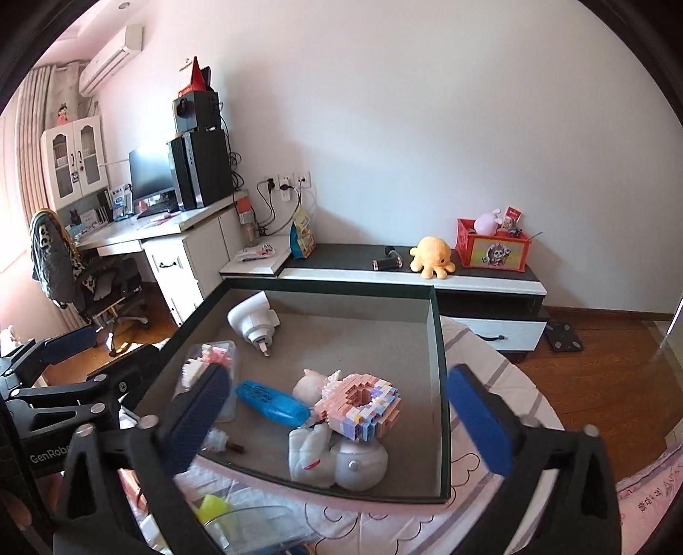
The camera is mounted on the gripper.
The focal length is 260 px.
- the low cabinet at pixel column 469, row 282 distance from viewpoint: 96.5 cm
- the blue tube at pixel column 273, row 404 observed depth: 19.2 cm
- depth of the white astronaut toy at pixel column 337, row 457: 15.2 cm
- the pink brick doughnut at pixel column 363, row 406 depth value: 16.8 cm
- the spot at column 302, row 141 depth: 112.7 cm
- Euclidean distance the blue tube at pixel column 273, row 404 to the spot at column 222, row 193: 125.1 cm
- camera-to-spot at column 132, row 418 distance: 16.5 cm
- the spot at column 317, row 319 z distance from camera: 34.5 cm
